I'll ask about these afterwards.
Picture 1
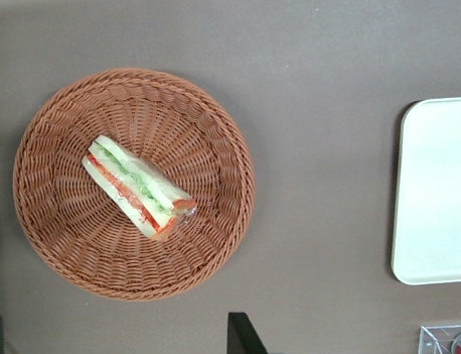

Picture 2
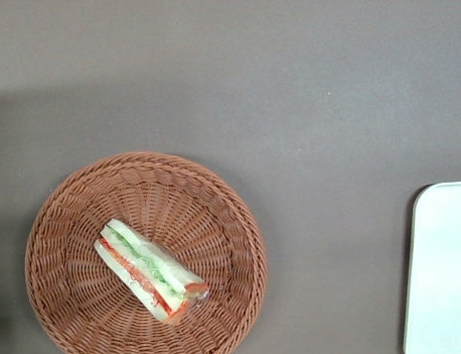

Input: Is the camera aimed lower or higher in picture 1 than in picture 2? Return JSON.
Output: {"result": "lower"}
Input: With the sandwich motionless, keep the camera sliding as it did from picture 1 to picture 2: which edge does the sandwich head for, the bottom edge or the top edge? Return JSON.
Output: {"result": "the bottom edge"}
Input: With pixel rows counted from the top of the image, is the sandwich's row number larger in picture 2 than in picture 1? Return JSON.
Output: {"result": "yes"}
